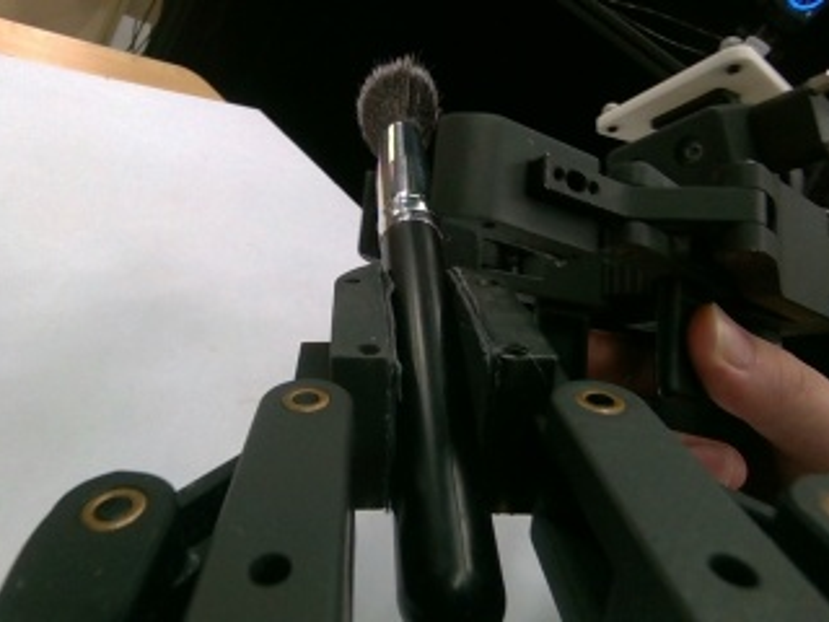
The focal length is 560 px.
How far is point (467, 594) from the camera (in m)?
0.07
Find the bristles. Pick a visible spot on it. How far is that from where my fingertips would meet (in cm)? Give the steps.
Where the fingertips would meet: at (410, 321), depth ≈ 11.2 cm
Bristles: at (397, 99), depth ≈ 16.4 cm
Forward = object depth - fingertip depth = 16.4 - 11.2 = 5.2 cm
Right of the fingertips ≈ 0.1 cm
Down from the fingertips ≈ -6.4 cm
Total distance = sqrt(forward^2 + right^2 + down^2) = sqrt(5.2^2 + 0.1^2 + (-6.4)^2) = 8.2 cm
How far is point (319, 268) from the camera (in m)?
0.42
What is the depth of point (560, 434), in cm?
6.9
